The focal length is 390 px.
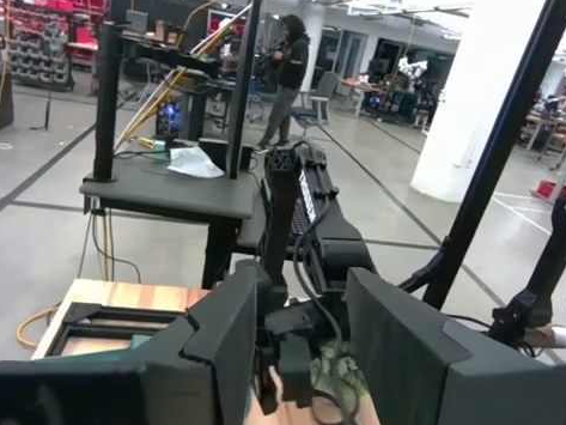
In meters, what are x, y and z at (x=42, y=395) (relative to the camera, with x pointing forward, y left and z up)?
(0.034, 0.022, -0.017)

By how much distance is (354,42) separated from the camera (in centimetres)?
587.2

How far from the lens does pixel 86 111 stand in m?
4.945

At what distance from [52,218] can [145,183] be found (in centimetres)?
199.8

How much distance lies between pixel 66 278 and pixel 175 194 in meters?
1.480

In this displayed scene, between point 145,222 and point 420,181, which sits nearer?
point 145,222

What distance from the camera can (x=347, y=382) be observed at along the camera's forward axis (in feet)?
2.231

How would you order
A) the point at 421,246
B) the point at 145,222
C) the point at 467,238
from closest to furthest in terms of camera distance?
the point at 467,238
the point at 145,222
the point at 421,246

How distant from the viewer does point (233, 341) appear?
0.069 m

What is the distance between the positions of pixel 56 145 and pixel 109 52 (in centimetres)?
350.9

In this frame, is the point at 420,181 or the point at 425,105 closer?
the point at 420,181

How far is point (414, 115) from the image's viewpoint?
6.325 meters

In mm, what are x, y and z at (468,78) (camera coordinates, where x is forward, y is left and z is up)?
(4033, -1900, 1375)

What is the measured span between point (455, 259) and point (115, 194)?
0.824 metres

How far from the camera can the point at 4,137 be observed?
3737mm

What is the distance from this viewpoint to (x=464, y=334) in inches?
2.66

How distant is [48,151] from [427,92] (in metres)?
5.354

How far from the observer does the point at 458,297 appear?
2.740m

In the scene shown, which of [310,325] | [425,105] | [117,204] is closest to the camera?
[310,325]

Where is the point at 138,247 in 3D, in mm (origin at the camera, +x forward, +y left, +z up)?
(2553, 970, -232)

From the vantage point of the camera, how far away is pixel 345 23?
5.729m

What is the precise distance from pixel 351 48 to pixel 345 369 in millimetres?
5974

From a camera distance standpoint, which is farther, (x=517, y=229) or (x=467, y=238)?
(x=517, y=229)
